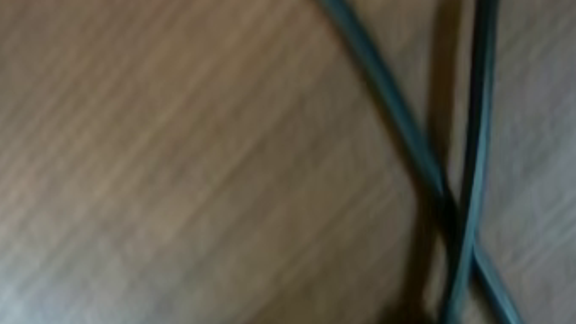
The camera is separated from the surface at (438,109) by 0.09m.
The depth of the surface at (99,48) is 0.09m.
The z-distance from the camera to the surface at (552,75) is 0.09m.
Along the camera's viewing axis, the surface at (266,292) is 0.10m out.
